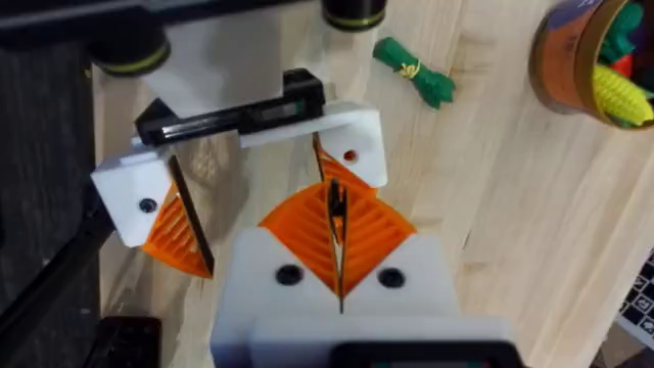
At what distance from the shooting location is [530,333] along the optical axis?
0.592 metres

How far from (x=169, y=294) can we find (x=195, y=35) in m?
0.413

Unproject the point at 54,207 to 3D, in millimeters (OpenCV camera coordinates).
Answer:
(-963, 99, 1295)

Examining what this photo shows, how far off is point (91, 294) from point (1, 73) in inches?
34.96

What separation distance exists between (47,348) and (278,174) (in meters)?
1.789

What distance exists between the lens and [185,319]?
47.2 cm

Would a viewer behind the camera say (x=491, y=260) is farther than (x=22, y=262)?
No

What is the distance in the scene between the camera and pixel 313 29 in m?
0.372

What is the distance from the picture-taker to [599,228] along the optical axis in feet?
1.758

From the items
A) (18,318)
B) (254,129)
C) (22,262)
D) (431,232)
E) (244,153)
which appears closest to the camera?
(254,129)

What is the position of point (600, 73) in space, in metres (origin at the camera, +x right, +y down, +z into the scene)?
(0.255, -0.100, 0.354)

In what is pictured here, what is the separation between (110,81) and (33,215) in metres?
1.267

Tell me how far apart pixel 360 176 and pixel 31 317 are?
0.773ft

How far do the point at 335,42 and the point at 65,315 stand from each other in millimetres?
1756

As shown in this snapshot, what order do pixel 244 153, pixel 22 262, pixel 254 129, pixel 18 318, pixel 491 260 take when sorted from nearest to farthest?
pixel 254 129
pixel 18 318
pixel 244 153
pixel 491 260
pixel 22 262

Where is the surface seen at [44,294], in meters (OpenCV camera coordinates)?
(-0.202, 0.082, 0.262)

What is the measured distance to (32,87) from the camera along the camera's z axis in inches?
45.21

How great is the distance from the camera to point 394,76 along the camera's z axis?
1.325 feet

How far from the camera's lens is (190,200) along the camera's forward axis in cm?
24.8

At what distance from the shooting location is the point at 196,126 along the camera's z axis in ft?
0.658

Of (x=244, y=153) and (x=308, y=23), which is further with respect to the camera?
(x=244, y=153)

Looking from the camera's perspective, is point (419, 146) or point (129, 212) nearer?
point (129, 212)

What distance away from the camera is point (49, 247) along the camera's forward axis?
1349 millimetres
